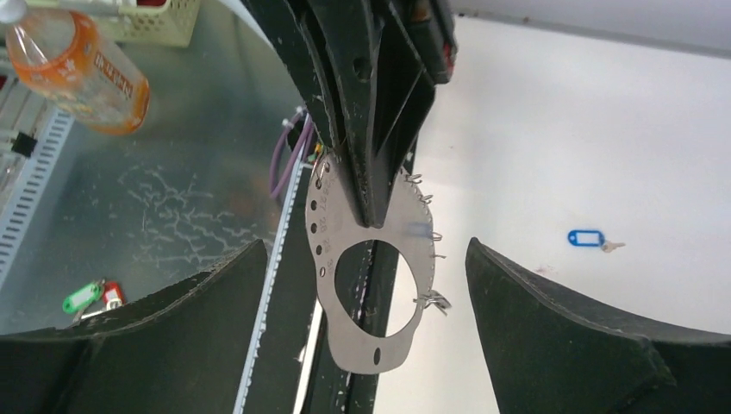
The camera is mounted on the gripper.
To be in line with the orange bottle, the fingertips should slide three hundred nineteen millimetres left.
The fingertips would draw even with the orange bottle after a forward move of two hundred ninety-eight millimetres.
